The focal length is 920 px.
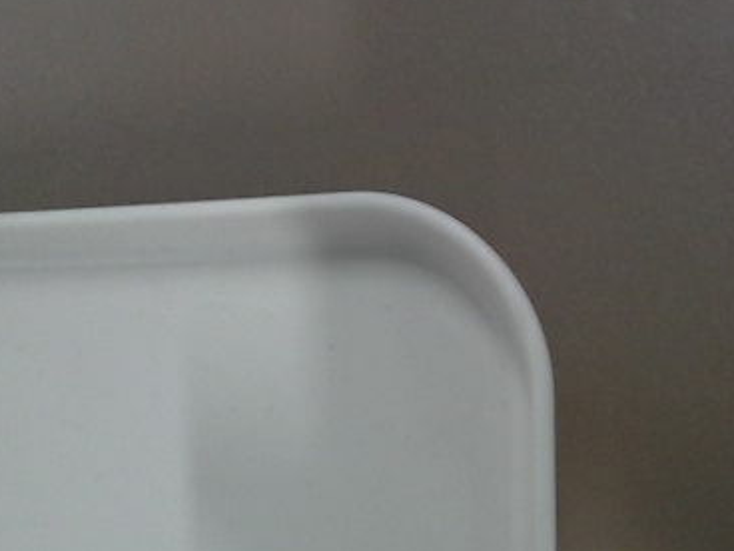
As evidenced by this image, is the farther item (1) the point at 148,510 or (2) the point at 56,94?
(2) the point at 56,94

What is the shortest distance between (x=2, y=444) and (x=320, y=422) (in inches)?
2.90

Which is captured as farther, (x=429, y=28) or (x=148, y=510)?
(x=429, y=28)

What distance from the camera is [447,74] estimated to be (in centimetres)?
24.8

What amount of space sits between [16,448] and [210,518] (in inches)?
1.93

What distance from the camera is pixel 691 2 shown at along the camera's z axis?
222 mm

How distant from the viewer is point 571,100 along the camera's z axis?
0.762ft

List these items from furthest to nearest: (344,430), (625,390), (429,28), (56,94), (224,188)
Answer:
(56,94), (224,188), (429,28), (625,390), (344,430)

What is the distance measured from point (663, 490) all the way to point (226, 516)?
0.332 ft

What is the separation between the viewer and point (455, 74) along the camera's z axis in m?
0.247

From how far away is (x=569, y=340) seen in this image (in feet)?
0.745

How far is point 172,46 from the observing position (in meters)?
0.287

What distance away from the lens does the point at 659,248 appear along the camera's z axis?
22.0cm

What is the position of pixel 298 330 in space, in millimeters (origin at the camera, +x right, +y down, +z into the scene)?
(-15, 12, 206)

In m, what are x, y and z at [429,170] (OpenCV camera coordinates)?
(0.017, -0.028, 0.247)

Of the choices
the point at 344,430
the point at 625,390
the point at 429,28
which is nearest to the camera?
the point at 344,430

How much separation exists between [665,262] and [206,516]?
12.1 centimetres

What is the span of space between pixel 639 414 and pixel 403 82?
108 mm

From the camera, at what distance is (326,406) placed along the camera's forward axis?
0.659 ft

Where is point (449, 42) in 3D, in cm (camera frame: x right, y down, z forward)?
(2.2, -6.3, 24.8)

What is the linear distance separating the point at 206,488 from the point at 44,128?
0.502 ft

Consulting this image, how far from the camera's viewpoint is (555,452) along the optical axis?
0.225 m

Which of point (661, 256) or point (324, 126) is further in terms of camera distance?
point (324, 126)
